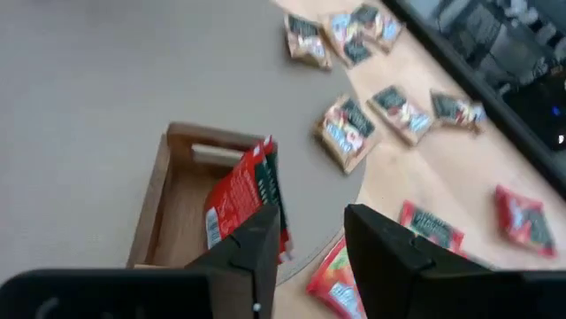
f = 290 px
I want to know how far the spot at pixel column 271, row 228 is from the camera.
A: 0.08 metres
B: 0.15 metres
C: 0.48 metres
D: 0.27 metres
A
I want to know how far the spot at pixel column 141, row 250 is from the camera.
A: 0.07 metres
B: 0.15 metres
B
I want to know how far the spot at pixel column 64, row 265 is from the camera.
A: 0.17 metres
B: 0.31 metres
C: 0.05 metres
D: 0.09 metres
A
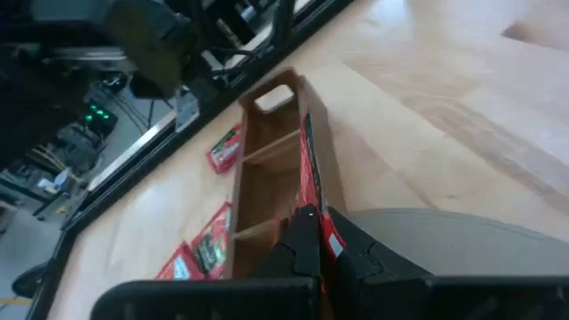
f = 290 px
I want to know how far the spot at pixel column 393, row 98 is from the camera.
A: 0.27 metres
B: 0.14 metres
A
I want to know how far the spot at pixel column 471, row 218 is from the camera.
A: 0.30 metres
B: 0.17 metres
B
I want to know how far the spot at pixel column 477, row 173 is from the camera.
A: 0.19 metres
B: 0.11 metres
A
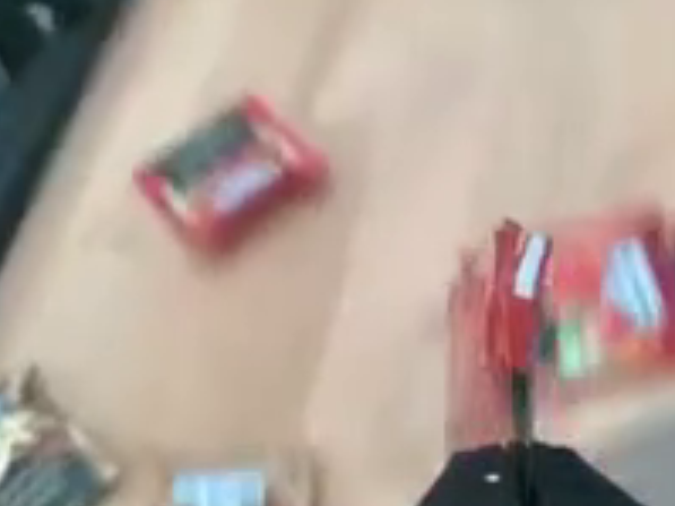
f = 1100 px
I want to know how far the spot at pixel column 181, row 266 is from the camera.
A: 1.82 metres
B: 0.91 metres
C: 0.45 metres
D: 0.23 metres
C
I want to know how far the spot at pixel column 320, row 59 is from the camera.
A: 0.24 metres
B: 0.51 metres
B
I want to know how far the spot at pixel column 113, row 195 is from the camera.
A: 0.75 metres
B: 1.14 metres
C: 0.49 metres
C
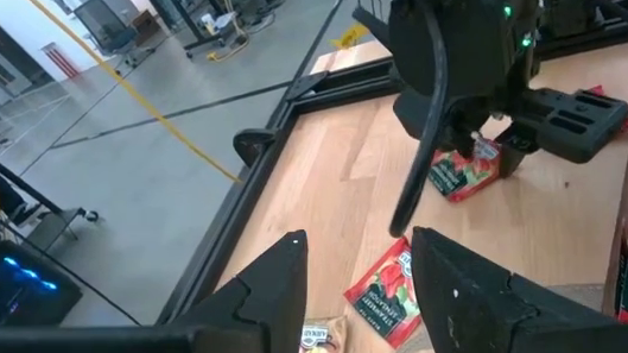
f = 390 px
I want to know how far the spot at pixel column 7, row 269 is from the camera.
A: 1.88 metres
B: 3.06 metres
A
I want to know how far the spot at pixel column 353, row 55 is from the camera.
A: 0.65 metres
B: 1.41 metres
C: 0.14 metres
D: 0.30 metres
A
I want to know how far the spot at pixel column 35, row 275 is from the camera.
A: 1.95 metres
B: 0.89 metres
A
